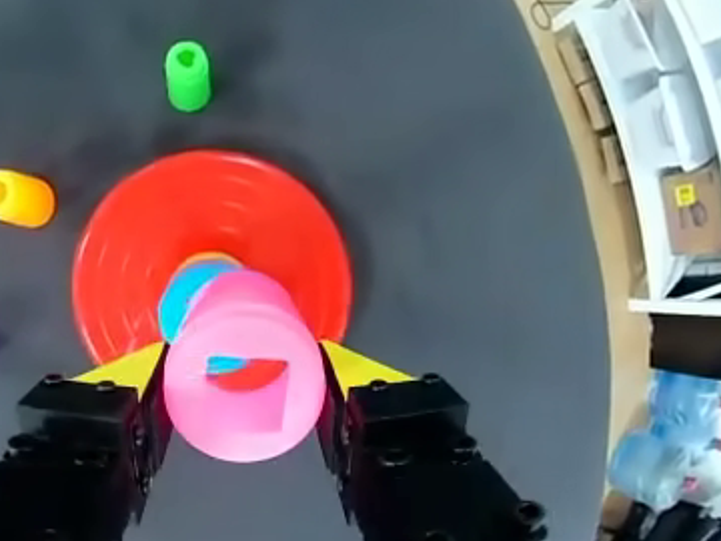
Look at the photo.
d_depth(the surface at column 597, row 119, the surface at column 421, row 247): 1.026 m
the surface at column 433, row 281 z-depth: 0.304 m
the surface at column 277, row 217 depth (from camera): 0.243 m
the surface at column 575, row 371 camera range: 0.362 m
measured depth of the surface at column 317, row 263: 0.252 m
